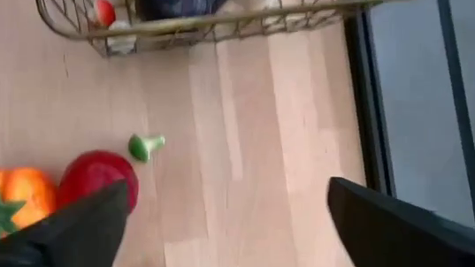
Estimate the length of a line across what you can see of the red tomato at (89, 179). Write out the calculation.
True span ≈ 6.3 cm
Edges: (62, 178), (138, 182)
Span in pixels = √((138 - 62)² + (182 - 178)²) = 76 px
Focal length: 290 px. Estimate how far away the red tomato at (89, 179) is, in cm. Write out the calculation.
Distance = focal length · true span / span in pixels = 290 · 6.3 / 76 = 24.0 cm
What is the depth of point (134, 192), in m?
0.25
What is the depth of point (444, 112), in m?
1.36
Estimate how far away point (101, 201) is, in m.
0.09
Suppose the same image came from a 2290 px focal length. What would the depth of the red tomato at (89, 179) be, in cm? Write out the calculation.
Distance = focal length · true span / span in pixels = 2290 · 6.3 / 76 = 189.8 cm
